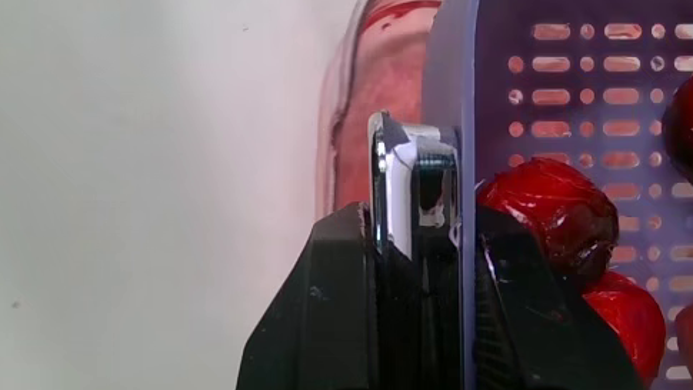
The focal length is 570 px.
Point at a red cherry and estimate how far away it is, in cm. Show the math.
Location: (572, 217)
Endpoints: (510, 170), (609, 258)
Span in pixels = √((609 − 510)² + (258 − 170)²) = 132 px
Real span ≈ 2.9 cm
Distance = focal length × real span ÷ span in pixels = 570 × 2.9 ÷ 132 = 12.5 cm
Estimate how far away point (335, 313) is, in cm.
6.3
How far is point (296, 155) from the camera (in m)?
0.198
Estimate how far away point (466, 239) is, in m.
0.072
